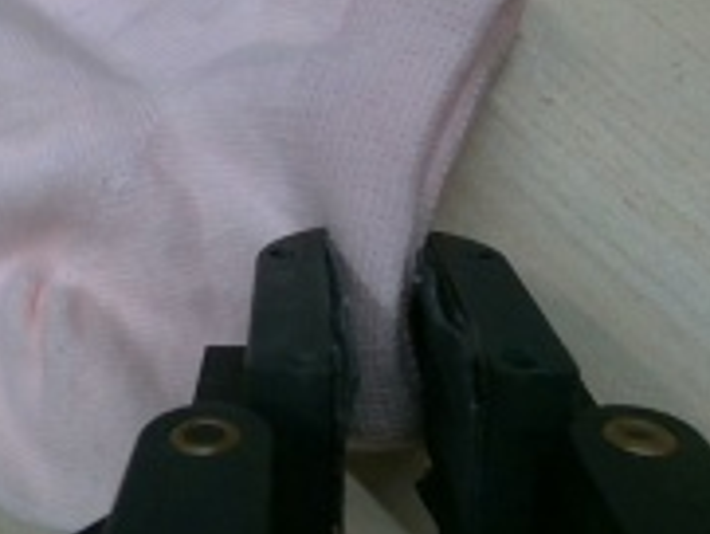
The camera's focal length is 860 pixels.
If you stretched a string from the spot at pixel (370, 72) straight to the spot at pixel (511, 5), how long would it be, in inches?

The distance is about 0.9 in.

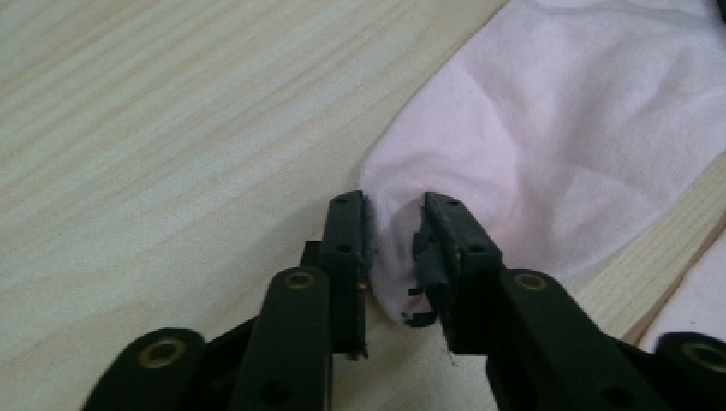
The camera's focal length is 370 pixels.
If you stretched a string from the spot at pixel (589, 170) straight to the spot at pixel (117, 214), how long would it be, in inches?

The distance is about 5.3 in.

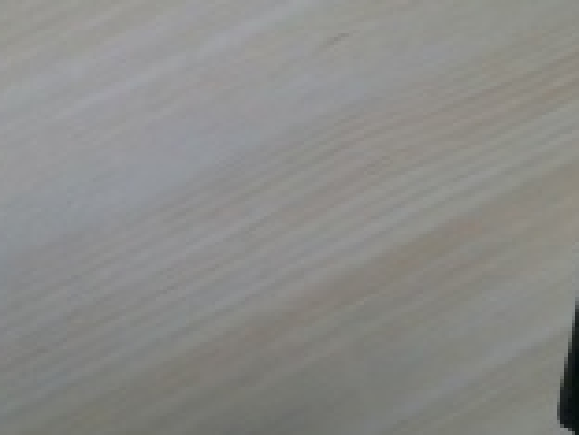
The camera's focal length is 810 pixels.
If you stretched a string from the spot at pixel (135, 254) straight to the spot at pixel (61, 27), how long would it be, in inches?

The distance is about 2.0 in.

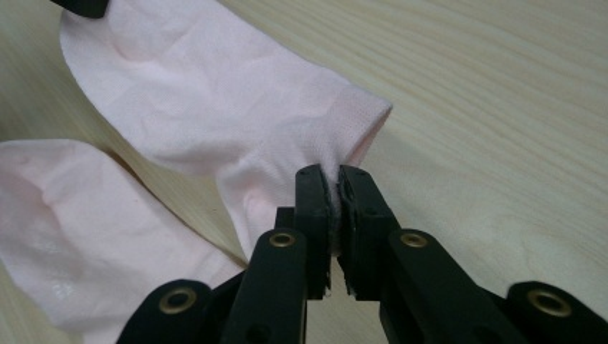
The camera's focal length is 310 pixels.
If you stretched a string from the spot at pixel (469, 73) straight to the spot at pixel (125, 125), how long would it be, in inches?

The distance is about 7.4 in.

